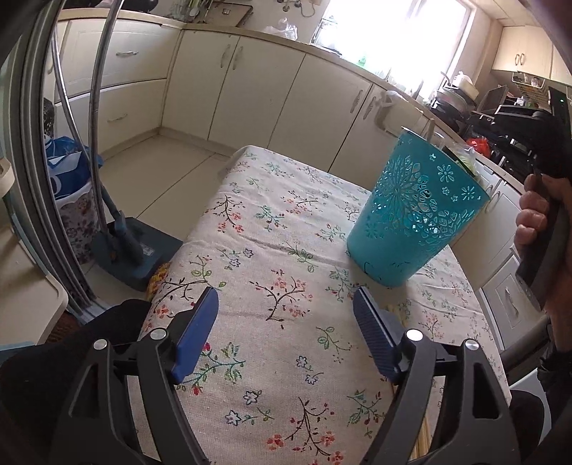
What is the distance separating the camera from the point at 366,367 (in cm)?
14.9

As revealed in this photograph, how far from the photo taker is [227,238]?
0.201 metres

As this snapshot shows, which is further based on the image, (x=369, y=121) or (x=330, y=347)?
(x=369, y=121)

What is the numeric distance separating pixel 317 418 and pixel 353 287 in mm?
139

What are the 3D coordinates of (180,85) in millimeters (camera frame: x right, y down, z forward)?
(-617, -867, 978)

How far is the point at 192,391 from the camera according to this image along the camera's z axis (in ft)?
0.307

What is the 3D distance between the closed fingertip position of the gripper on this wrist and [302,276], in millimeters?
74

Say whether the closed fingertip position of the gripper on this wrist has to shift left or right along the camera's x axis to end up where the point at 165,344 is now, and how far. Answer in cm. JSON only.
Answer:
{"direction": "left", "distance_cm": 4.3}

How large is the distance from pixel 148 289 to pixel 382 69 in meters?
1.882

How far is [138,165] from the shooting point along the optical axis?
909 millimetres

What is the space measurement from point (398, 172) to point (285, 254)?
0.140 m

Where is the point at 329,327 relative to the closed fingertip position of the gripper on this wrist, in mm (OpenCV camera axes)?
(38, 44, 38)

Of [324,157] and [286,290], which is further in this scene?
[324,157]

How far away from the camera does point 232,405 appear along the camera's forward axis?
0.318ft

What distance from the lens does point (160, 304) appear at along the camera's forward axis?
13.2 centimetres

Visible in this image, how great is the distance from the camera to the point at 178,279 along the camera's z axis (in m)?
0.149

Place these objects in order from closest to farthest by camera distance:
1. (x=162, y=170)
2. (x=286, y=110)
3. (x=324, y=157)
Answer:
(x=162, y=170) < (x=286, y=110) < (x=324, y=157)

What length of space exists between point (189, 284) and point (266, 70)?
1.153 metres

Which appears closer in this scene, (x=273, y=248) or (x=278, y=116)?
(x=273, y=248)

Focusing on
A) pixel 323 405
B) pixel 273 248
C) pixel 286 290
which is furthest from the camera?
pixel 273 248

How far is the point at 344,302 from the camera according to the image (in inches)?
7.77

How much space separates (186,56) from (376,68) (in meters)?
1.304

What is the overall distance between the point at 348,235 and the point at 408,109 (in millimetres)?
923

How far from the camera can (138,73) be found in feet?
2.279

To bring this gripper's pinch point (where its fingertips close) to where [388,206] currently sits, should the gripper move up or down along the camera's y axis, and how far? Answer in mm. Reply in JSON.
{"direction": "up", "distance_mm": 62}

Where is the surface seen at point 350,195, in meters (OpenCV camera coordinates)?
(0.122, -0.069, 0.392)

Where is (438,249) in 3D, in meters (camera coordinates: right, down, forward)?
(0.168, 0.018, 0.198)
